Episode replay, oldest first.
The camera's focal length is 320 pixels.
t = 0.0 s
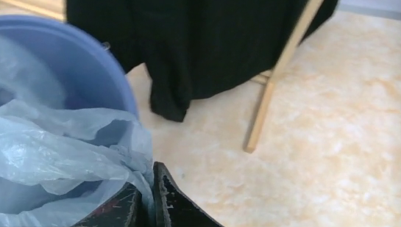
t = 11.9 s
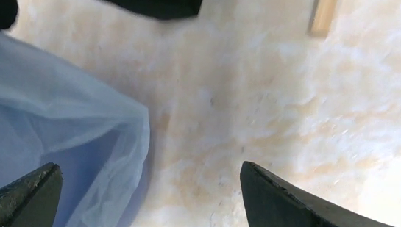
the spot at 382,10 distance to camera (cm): 28.7
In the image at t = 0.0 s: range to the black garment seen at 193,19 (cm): 33.0
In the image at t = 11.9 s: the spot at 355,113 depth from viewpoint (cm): 28.6
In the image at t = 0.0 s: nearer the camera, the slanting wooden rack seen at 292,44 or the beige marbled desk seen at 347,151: slanting wooden rack
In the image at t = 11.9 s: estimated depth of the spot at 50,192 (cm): 12.4
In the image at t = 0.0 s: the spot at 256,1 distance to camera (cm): 38.7
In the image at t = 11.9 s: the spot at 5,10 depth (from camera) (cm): 20.6
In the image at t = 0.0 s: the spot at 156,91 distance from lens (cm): 38.8
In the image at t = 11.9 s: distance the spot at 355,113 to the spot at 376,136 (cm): 2.4
